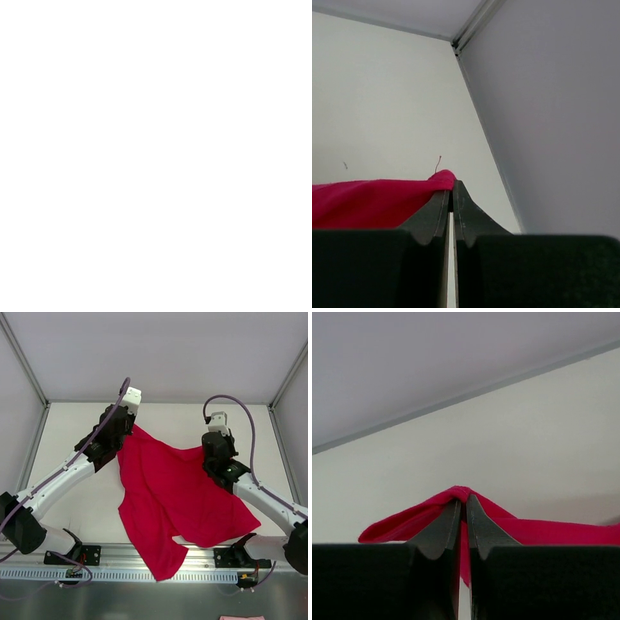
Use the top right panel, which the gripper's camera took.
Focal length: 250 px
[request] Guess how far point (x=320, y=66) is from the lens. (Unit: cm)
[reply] Its depth is about 38.7 cm.
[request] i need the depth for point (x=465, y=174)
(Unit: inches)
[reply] 18.6 in or so.
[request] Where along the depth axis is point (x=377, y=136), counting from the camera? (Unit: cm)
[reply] Looks like 39.5 cm.
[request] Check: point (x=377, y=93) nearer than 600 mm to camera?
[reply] yes
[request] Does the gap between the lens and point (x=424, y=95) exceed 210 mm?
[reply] yes
